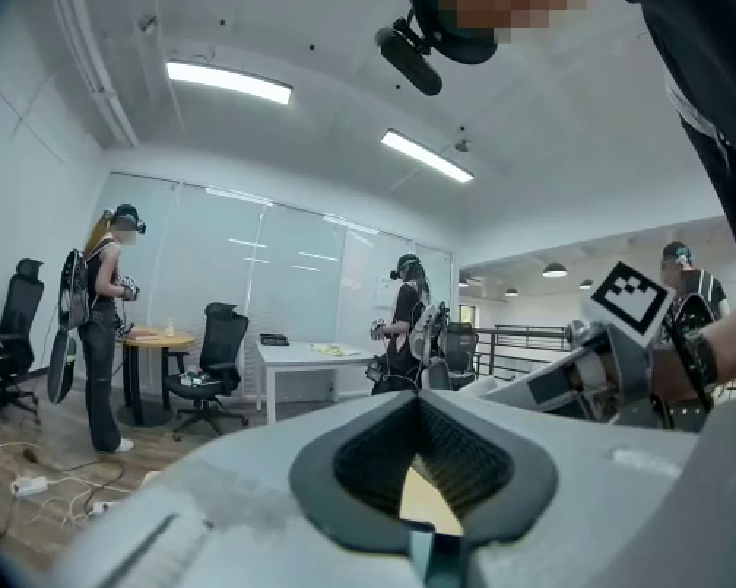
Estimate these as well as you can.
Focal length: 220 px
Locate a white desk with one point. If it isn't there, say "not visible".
310,355

